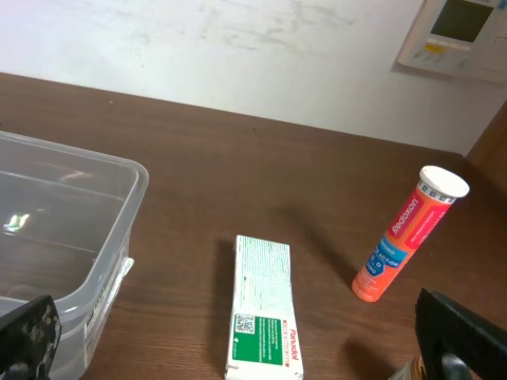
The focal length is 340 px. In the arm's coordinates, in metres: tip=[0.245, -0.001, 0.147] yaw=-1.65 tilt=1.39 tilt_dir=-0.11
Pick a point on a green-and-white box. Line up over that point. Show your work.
Green-and-white box: pixel (264, 352)
Spot straight below the gripper: below the picture
Offset right in the picture ≈ 0.055 m
Offset up in the picture ≈ 0.068 m
Picture right, in the arm's axes = (cos(yaw), sin(yaw)) = (cos(-1.65), sin(-1.65)) = (-0.079, -0.997)
Picture up, in the arm's axes = (-sin(yaw), cos(yaw)) = (0.997, -0.079)
Move = offset right × picture right + offset up × picture up = 0.055 × (-0.079, -0.997) + 0.068 × (0.997, -0.079) = (0.063, -0.060) m
Target = tip + move = (0.245, -0.001) + (0.063, -0.060) = (0.308, -0.061) m
Distance to move = √(0.063² + (-0.060)²) = 0.087 m
Lined up before moving (within 0.02 m)? 0.087 ≥ 0.02, so no
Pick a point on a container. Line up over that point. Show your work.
Container: pixel (13, 206)
Spot straight below the gripper: below the picture
Offset right in the picture ≈ -0.149 m
Offset up in the picture ≈ 0.157 m
Picture right, in the arm's axes = (cos(yaw), sin(yaw)) = (cos(-1.65), sin(-1.65)) = (-0.079, -0.997)
Picture up, in the arm's axes = (-sin(yaw), cos(yaw)) = (0.997, -0.079)
Move = offset right × picture right + offset up × picture up = -0.149 × (-0.079, -0.997) + 0.157 × (0.997, -0.079) = (0.168, 0.136) m
Target = tip + move = (0.245, -0.001) + (0.168, 0.136) = (0.413, 0.135) m
Distance to move = √(0.168² + 0.136²) = 0.216 m
Lined up before moving (within 0.02 m)? 0.216 ≥ 0.02, so no
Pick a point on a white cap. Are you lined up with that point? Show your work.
White cap: pixel (438, 177)
Spot straight below the gripper: below the picture
Offset right in the picture ≈ 0.166 m
Offset up in the picture ≈ 0.155 m
Picture right, in the arm's axes = (cos(yaw), sin(yaw)) = (cos(-1.65), sin(-1.65)) = (-0.079, -0.997)
Picture up, in the arm's axes = (-sin(yaw), cos(yaw)) = (0.997, -0.079)
Move = offset right × picture right + offset up × picture up = 0.166 × (-0.079, -0.997) + 0.155 × (0.997, -0.079) = (0.141, -0.178) m
Target = tip + move = (0.245, -0.001) + (0.141, -0.178) = (0.386, -0.179) m
Distance to move = √(0.141² + (-0.178)²) = 0.227 m
Lined up (within 0.02 m)? 0.227 ≥ 0.02, so no
